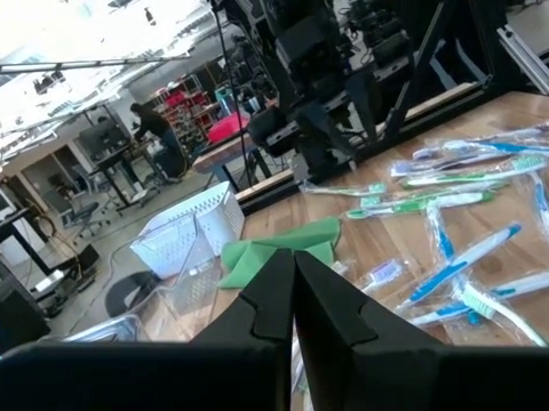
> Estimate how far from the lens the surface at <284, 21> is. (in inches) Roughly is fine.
The depth is 16 inches.
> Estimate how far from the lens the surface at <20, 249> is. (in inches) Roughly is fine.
The depth is 165 inches.
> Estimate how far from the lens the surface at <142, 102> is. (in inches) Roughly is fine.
The depth is 210 inches.
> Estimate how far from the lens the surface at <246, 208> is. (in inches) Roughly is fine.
The depth is 32 inches.
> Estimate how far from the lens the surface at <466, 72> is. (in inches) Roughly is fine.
The depth is 32 inches.
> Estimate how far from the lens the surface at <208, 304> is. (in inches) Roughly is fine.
The depth is 21 inches.
